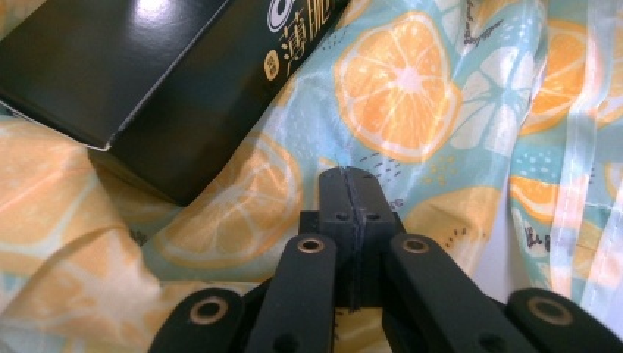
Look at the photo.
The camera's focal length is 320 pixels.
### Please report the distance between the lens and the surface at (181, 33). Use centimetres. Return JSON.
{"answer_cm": 8.5}

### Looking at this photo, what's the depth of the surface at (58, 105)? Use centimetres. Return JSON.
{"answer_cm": 7.7}

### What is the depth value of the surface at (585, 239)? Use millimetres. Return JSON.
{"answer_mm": 105}

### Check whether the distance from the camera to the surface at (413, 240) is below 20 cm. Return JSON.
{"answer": true}

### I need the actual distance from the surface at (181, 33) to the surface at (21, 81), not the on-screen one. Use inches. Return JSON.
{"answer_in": 1.6}

